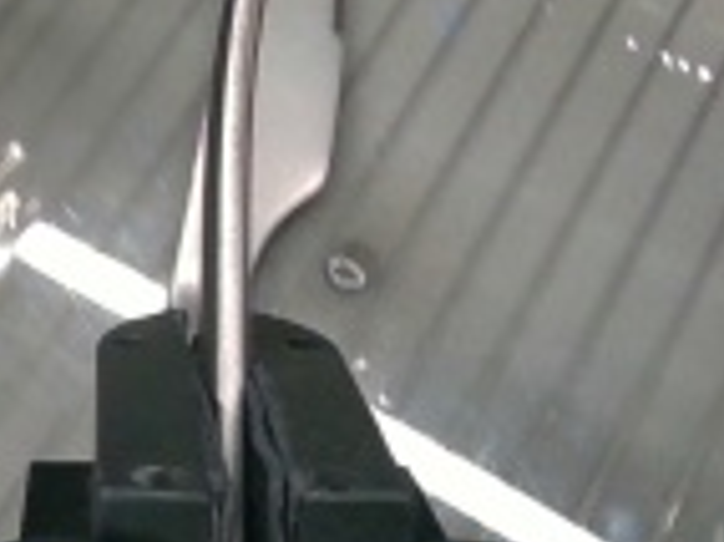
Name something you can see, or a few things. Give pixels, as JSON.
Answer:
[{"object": "thin metal utensil", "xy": [265, 93]}]

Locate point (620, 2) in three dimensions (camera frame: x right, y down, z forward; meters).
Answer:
(0.042, -0.046, 0.206)

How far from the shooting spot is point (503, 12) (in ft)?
0.663

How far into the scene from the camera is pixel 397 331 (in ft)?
0.584

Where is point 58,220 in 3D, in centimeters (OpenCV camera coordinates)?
(-4.9, -0.8, 17.3)

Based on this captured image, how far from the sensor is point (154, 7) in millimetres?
191

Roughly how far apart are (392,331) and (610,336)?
33 millimetres

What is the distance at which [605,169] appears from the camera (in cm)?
19.3

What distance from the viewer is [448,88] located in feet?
0.640

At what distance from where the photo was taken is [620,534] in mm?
171

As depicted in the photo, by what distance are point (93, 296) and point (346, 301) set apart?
0.040 m

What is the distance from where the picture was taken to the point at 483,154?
19.2 cm

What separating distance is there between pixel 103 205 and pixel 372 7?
0.060 m

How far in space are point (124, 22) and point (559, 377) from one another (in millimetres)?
92

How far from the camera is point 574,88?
19.8 centimetres
